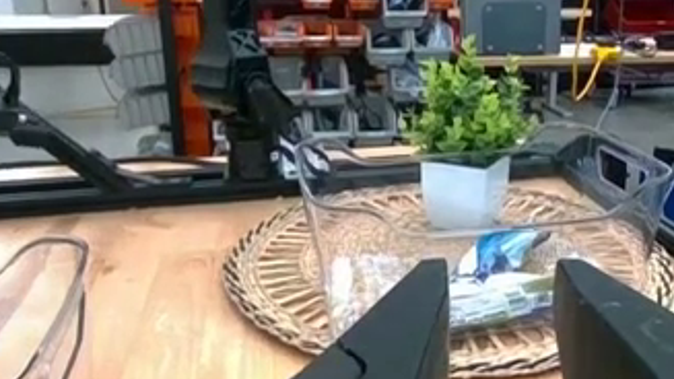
- What depth would a depth sensor at the camera report for the spot at <248, 101>?
1) 143 cm
2) 74 cm
- 2) 74 cm
- which one is more distant the spot at <135, 62> or the spot at <440, 21>
1) the spot at <135, 62>
2) the spot at <440, 21>
- 1) the spot at <135, 62>
- Note to self: check how much farther the spot at <380, 54> is from the camera than the spot at <213, 320>.
1) 94 cm
2) 46 cm
3) 189 cm
4) 23 cm
- 3) 189 cm
